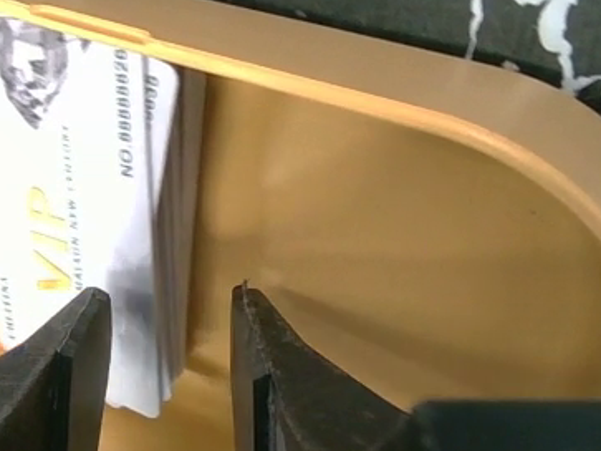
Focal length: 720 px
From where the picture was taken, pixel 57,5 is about 11.5 centimeters away.
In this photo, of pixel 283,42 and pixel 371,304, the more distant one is pixel 371,304.
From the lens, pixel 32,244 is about 15.8 centimeters away.
